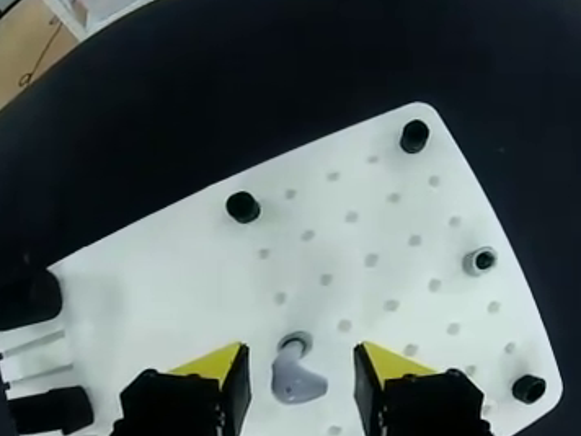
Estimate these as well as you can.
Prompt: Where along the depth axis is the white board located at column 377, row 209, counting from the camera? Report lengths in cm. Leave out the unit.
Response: 14.1

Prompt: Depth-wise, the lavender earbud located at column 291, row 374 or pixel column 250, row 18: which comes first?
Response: lavender earbud located at column 291, row 374

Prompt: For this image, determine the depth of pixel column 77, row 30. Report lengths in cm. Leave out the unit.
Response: 111.8

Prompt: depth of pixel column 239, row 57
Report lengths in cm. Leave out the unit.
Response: 18.3

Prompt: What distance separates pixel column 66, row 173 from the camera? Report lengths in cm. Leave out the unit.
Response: 18.5

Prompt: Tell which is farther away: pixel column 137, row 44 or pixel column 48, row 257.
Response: pixel column 137, row 44

